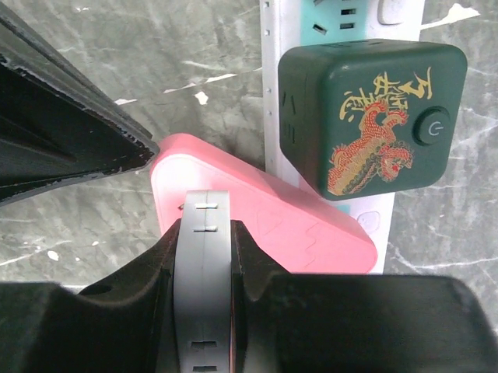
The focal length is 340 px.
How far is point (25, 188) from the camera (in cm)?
12.0
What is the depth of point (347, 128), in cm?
13.3
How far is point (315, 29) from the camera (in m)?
0.166
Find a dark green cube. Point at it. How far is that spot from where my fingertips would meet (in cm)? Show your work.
Where the fingertips would meet: at (211, 227), depth ≈ 14.9 cm
Dark green cube: at (370, 91), depth ≈ 12.8 cm
Forward = object depth - fingertip depth = 12.8 - 14.9 = -2.1 cm
Right of the fingertips ≈ 6.1 cm
Down from the fingertips ≈ -5.4 cm
Distance = sqrt(forward^2 + right^2 + down^2) = sqrt((-2.1)^2 + 6.1^2 + (-5.4)^2) = 8.4 cm
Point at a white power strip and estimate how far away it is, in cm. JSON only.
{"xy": [299, 22], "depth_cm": 16.1}
